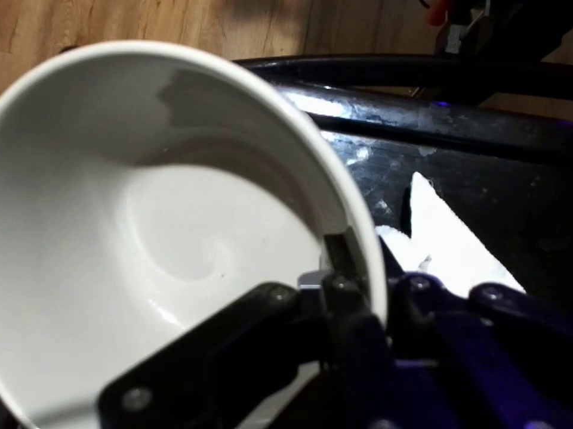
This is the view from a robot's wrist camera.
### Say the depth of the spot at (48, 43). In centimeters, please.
The spot at (48, 43) lies at roughly 116.4 centimeters from the camera.

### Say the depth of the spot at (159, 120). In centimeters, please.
The spot at (159, 120) lies at roughly 16.8 centimeters from the camera.

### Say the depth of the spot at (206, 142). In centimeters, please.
The spot at (206, 142) lies at roughly 18.6 centimeters from the camera.

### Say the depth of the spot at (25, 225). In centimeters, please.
The spot at (25, 225) lies at roughly 16.1 centimeters from the camera.

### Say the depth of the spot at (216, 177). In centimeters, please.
The spot at (216, 177) lies at roughly 19.3 centimeters from the camera.

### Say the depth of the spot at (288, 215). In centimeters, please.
The spot at (288, 215) lies at roughly 19.4 centimeters from the camera.

